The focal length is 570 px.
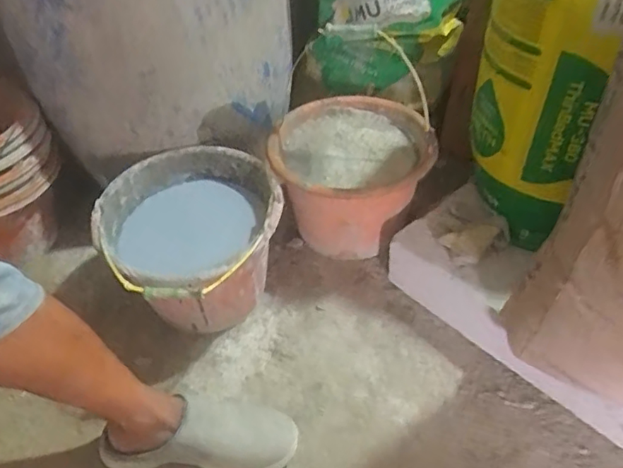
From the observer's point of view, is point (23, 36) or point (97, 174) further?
point (97, 174)

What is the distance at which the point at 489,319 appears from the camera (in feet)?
2.565

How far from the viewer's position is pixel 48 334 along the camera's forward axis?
578 mm

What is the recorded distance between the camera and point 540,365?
0.677 metres

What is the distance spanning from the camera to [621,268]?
0.499 m

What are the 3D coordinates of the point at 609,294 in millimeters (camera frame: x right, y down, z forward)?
(275, 56, 520)

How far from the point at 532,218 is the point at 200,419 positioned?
534mm

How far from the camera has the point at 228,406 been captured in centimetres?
75.4

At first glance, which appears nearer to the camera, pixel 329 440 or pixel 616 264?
pixel 616 264

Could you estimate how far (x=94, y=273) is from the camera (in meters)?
1.008

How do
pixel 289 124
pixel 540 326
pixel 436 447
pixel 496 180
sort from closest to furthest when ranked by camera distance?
pixel 540 326 < pixel 436 447 < pixel 496 180 < pixel 289 124

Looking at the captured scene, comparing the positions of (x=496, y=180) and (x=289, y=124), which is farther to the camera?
(x=289, y=124)

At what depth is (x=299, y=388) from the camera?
81.8 cm

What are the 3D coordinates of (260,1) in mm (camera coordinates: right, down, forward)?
(-79, -356, 868)

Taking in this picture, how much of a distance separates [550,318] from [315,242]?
0.442 meters

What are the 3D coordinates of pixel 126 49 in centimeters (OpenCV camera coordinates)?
(-26.5, -26.4, 80.7)

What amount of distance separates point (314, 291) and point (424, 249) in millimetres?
205

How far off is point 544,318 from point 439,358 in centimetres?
21.8

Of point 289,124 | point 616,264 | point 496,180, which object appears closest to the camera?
point 616,264

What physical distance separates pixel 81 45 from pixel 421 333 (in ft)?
2.138

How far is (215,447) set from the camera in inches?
27.51

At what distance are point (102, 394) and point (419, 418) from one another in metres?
0.411

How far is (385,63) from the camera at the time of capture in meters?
1.031
